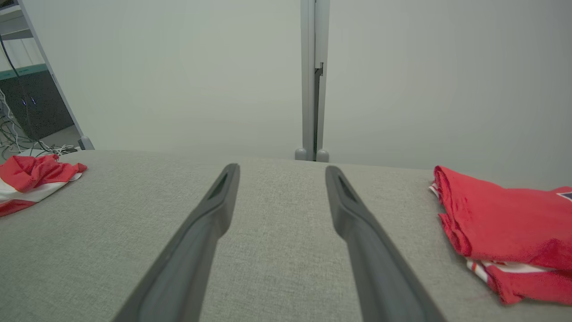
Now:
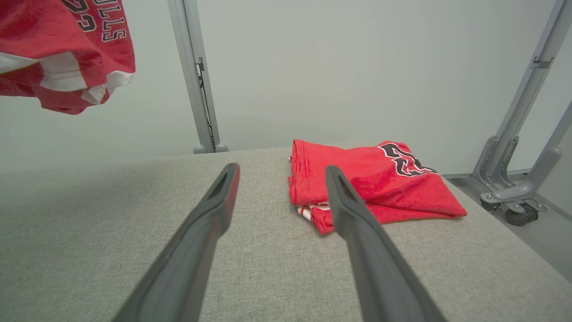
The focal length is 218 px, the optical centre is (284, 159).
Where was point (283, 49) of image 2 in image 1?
[414, 57]
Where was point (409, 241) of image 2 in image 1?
out of view
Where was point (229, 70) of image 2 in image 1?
[347, 77]
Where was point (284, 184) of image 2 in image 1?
[434, 222]
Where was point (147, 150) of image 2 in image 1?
[254, 147]
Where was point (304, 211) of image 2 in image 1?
[476, 267]
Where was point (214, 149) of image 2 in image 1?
[315, 154]
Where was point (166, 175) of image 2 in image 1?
[295, 184]
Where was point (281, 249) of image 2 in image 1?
[453, 310]
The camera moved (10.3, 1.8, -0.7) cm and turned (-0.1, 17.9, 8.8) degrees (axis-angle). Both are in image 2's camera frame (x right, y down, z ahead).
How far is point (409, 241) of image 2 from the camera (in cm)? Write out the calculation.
Same point in image 1: out of view, so can't triangulate
Depth ~ 22.8 cm
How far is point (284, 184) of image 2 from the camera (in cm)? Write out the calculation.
Same point in image 1: (434, 222)
Lens distortion: small
Corrected for the turn = (434, 222) rotated by (0.1, -17.9, -8.8) degrees = (356, 197)
Parallax in x = 356 - 284 = 72 px
Pixels from centre = 356 - 284 = 72 px
Depth = (focal length * move right - pixels from centre * move ahead) / parallax = (218 * 10.3 - 72 * (-0.7)) / 72 = (2245.4 - (-50.4)) / 72 = 2295.8 / 72 = 31.9 cm
